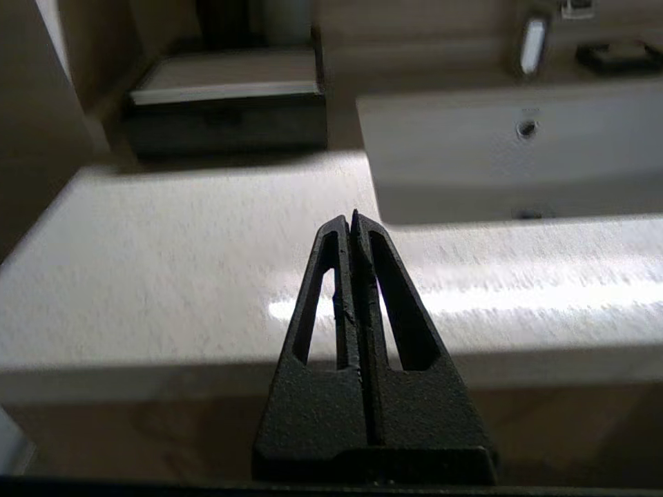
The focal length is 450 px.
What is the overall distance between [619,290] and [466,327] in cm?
11.6

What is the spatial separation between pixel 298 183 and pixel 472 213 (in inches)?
11.69

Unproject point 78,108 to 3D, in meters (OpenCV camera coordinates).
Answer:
(-0.282, -0.156, 0.489)

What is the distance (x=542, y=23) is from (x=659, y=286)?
1.455 ft

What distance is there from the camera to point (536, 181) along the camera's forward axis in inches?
26.97

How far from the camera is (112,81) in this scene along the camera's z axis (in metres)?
0.578

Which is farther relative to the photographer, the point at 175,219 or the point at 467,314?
the point at 175,219

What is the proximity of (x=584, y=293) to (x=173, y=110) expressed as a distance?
0.410m

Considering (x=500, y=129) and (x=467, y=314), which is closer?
(x=467, y=314)

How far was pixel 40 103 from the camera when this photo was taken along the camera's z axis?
0.484m

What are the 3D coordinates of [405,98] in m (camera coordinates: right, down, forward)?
(0.102, -0.208, 0.632)

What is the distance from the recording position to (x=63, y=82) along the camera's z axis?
47.1 cm

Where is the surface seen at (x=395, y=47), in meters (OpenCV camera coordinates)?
(0.097, -0.306, 0.694)

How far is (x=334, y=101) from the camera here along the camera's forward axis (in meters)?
0.631

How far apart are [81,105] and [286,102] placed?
0.235 m

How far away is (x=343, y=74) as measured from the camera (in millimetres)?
700

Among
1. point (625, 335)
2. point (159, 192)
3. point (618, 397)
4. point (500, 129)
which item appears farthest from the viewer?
point (500, 129)

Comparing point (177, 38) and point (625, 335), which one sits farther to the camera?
point (177, 38)

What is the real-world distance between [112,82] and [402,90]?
0.396 meters

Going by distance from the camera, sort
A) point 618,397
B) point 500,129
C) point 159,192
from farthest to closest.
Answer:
1. point 500,129
2. point 159,192
3. point 618,397

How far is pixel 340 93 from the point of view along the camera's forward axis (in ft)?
2.149

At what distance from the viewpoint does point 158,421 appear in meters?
0.344

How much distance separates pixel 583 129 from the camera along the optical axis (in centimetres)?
65.1
